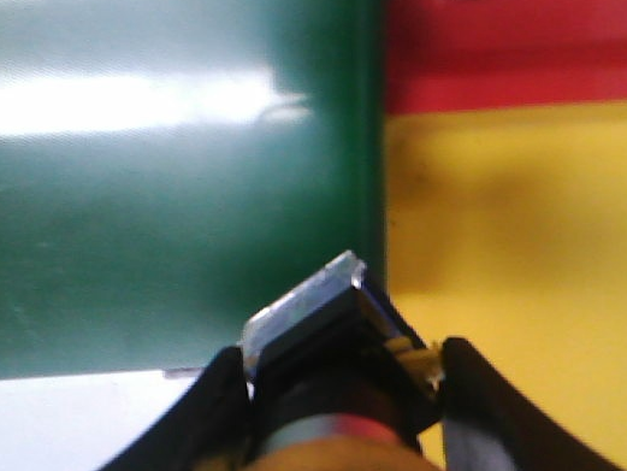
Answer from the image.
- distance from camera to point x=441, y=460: 277 millimetres.
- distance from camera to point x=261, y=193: 194 millimetres.
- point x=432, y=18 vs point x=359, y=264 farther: Point x=432, y=18.
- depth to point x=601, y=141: 252 millimetres.
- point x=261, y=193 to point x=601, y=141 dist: 155 millimetres.
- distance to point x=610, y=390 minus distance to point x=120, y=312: 76 millimetres.
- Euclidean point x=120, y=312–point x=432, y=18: 166 millimetres.
